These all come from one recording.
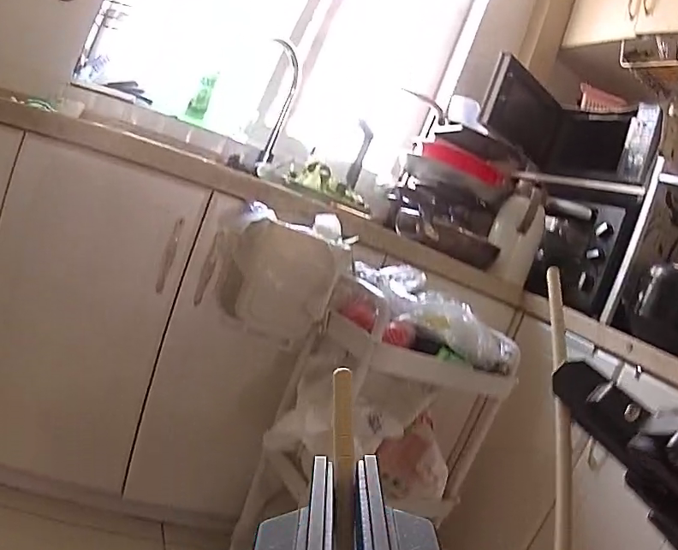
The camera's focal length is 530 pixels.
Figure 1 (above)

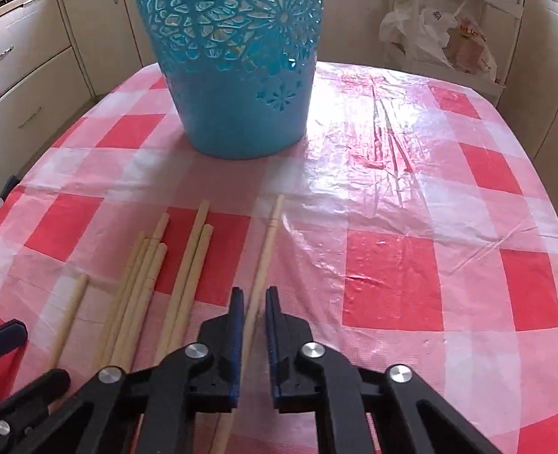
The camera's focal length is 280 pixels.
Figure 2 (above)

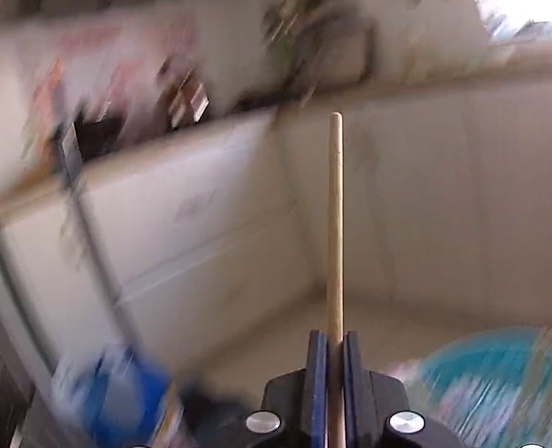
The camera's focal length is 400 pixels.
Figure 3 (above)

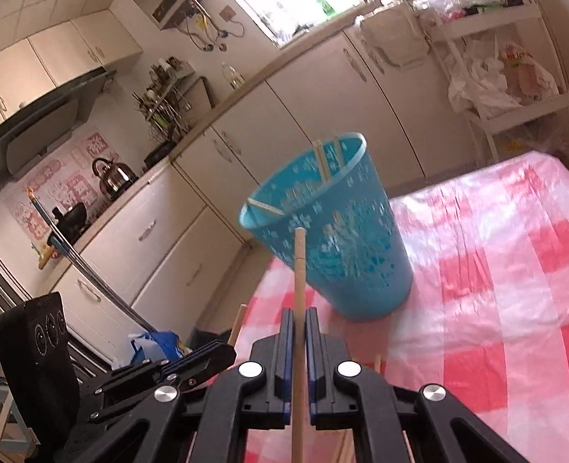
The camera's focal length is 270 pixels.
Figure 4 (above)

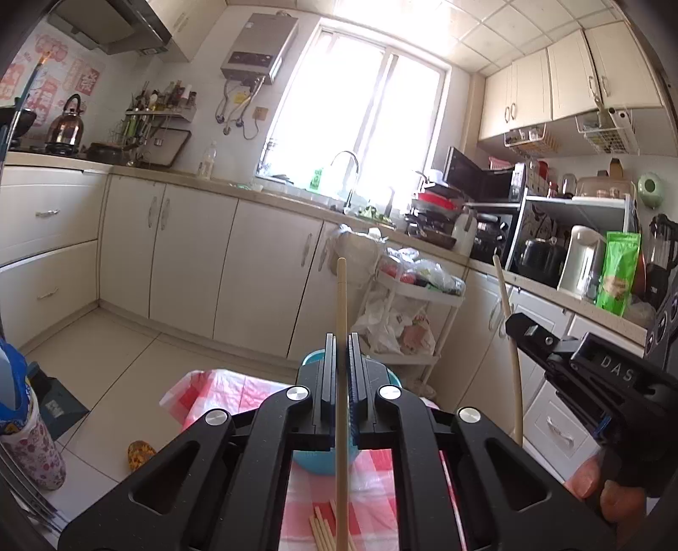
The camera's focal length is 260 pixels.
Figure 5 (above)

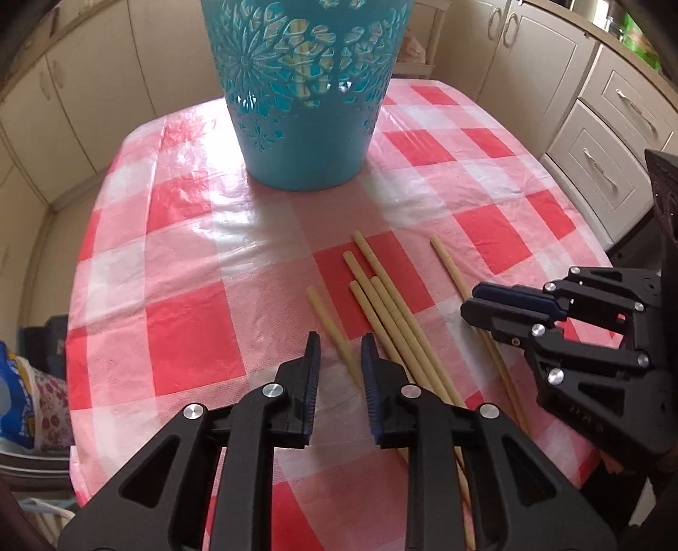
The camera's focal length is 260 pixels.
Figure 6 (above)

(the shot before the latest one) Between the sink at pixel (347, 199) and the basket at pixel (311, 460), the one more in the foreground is the basket.
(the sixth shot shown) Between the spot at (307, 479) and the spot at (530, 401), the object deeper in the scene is the spot at (530, 401).
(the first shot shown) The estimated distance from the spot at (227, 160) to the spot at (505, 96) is 78.7 centimeters.
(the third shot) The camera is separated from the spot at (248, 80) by 199.5 centimeters.
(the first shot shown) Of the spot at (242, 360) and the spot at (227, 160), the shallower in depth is the spot at (242, 360).
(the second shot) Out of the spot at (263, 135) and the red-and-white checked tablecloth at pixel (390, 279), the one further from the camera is the spot at (263, 135).
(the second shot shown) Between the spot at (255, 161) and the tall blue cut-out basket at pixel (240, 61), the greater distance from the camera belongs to the spot at (255, 161).
